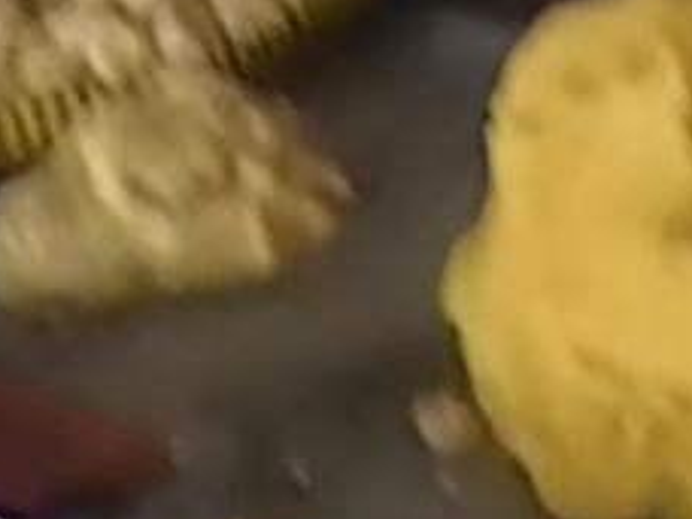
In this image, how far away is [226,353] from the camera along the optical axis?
94.9 cm

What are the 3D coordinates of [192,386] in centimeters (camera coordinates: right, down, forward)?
(-6.9, 5.8, 95.9)

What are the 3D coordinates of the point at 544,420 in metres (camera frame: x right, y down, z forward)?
(0.072, 0.058, 0.756)

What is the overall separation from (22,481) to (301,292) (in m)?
0.145

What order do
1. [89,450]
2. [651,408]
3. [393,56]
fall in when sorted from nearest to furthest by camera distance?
[651,408] → [89,450] → [393,56]

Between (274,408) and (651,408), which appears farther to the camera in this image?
(274,408)

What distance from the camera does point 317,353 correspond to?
3.060 feet

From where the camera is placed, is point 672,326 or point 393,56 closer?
point 672,326

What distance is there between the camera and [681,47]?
0.789 meters

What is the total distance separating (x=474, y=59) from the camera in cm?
108.2

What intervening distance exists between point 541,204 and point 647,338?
0.092 metres

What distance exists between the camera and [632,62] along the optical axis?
31.17 inches

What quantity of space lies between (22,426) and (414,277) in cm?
17.9

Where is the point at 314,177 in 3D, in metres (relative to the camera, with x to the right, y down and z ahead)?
(-0.015, -0.038, 0.968)

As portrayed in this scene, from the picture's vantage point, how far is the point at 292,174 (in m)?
0.959

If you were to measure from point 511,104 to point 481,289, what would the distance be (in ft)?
0.261

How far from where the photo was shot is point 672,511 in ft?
2.377

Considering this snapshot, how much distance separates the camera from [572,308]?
2.509 feet

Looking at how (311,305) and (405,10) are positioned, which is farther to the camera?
(405,10)

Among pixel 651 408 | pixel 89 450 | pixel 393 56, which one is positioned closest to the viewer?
pixel 651 408

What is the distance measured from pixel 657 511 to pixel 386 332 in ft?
0.728

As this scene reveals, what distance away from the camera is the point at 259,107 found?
0.991 metres

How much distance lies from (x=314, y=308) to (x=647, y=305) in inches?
8.94
